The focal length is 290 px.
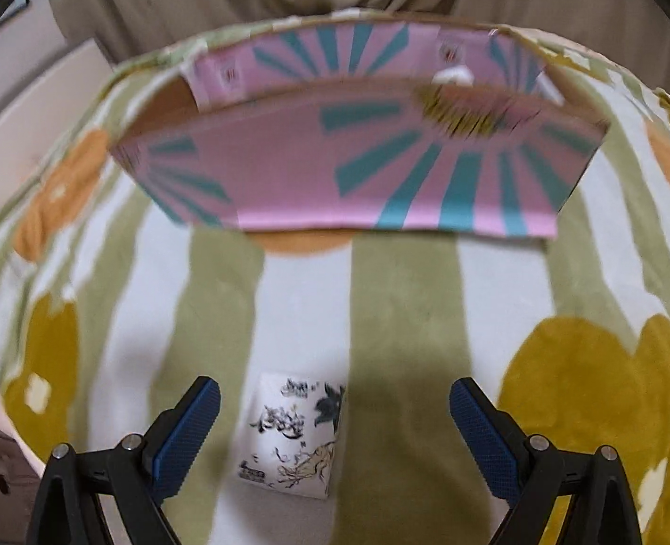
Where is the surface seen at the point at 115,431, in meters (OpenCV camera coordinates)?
(-0.164, 0.113, 0.144)

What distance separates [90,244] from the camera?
0.256 meters

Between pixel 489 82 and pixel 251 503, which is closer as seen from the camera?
pixel 251 503

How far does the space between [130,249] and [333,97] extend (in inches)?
9.36

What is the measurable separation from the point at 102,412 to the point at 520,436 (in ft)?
0.859

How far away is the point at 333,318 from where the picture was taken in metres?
0.173

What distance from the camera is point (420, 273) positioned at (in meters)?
0.175

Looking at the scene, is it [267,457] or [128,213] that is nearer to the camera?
[267,457]

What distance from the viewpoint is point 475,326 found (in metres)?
0.153

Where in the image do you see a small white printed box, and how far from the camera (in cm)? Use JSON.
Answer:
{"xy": [292, 438], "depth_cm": 11.7}

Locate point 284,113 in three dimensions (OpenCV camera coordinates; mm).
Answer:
(-24, -77, 123)

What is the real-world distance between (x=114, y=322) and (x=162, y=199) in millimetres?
114

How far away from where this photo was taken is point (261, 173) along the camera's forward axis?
0.162 meters

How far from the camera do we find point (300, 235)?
0.206m

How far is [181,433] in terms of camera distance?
0.071 metres

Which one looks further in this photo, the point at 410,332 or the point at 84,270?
the point at 84,270

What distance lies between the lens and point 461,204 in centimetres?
16.1

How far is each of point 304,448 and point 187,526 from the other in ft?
0.350
